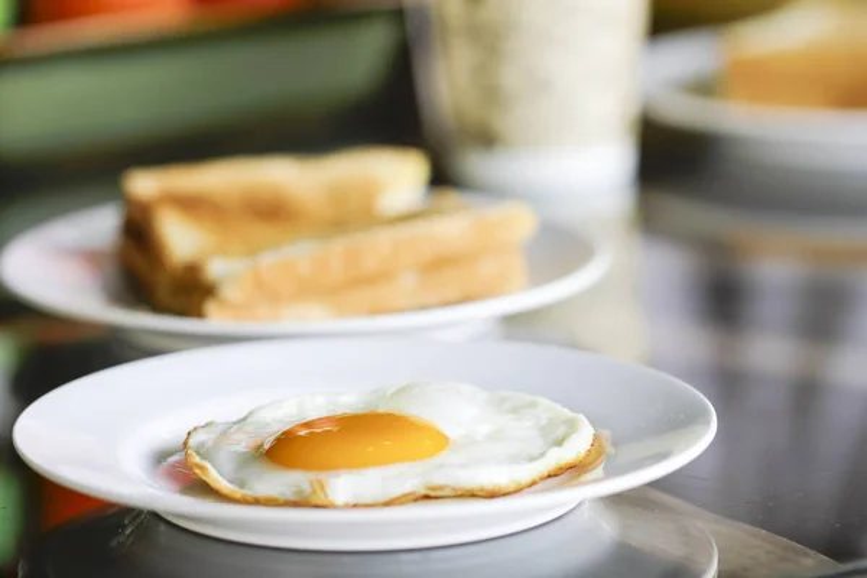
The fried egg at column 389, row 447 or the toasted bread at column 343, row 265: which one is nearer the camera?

the fried egg

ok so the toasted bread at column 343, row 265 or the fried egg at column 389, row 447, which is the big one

the toasted bread

